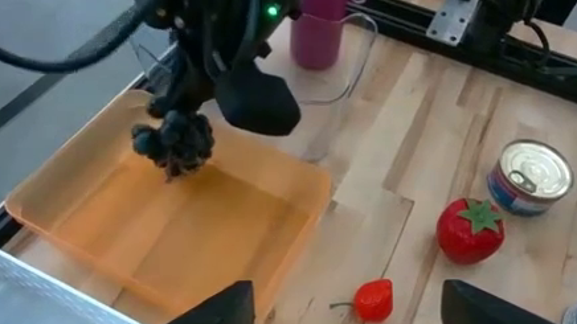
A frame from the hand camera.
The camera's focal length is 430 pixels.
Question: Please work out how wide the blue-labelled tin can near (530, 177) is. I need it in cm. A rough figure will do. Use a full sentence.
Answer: The real width of the blue-labelled tin can near (530, 177) is roughly 8 cm.

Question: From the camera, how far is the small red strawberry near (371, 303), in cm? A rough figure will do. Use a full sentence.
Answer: The small red strawberry near (371, 303) sits 40 cm from the camera.

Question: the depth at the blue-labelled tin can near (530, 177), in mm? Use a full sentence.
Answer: The depth of the blue-labelled tin can near (530, 177) is 481 mm.

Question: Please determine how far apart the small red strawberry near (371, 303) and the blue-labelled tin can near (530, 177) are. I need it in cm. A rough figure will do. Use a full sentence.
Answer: Measured in 3D, the distance from the small red strawberry near (371, 303) to the blue-labelled tin can near (530, 177) is 24 cm.

